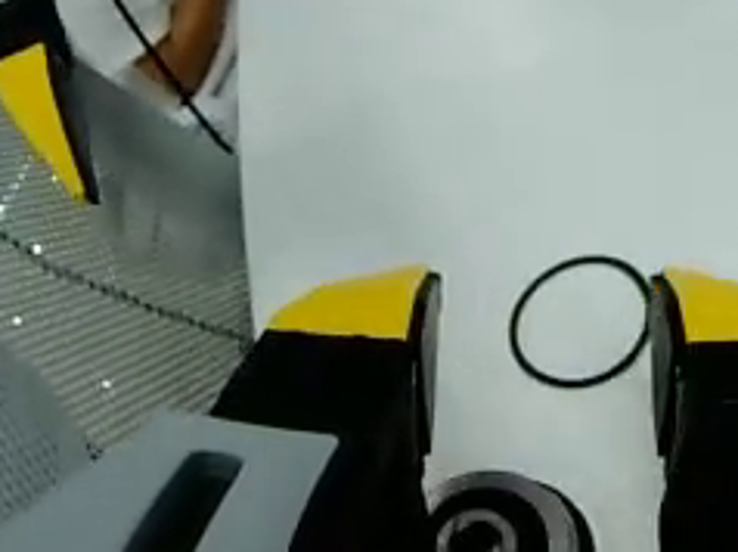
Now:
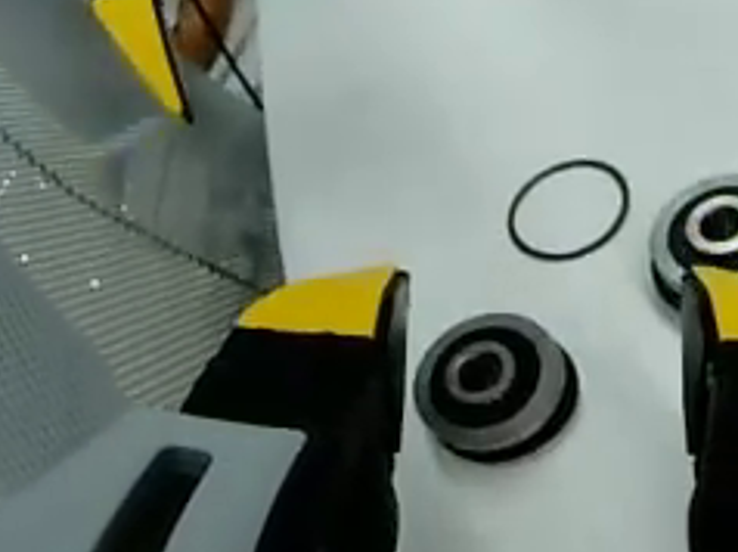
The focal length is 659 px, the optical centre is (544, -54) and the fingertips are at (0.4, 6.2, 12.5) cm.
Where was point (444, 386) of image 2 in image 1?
out of view
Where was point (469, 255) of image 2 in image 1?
[464, 375]
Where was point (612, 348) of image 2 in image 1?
[621, 488]
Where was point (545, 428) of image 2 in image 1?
out of view
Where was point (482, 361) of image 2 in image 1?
[478, 532]
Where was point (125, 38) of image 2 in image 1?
[20, 112]
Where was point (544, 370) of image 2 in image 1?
[552, 545]
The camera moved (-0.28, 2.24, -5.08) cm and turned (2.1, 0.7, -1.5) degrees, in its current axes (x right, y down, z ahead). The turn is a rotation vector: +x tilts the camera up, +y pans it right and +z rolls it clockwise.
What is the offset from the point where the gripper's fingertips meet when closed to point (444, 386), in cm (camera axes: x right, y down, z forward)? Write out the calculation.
In image 1: out of view, so can't triangulate
Estimated depth ~ 14.1 cm
Right of the camera ~ -2.6 cm
Down from the camera ~ 11.3 cm
Offset = (right, down, depth) - fingertips = (-2.6, 11.3, 14.1) - (0.4, 6.2, 12.5) = (-3.0, 5.1, 1.6) cm
Between the fingers? no
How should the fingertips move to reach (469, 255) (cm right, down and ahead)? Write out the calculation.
In image 1: (464, 375)
Lens distortion: too large to triangulate
Estimated depth ~ 20.4 cm
Right of the camera ~ -2.5 cm
Down from the camera ~ 10.5 cm
Offset = (right, down, depth) - fingertips = (-2.5, 10.5, 20.4) - (0.4, 6.2, 12.5) = (-2.9, 4.3, 7.9) cm
Between the fingers? no
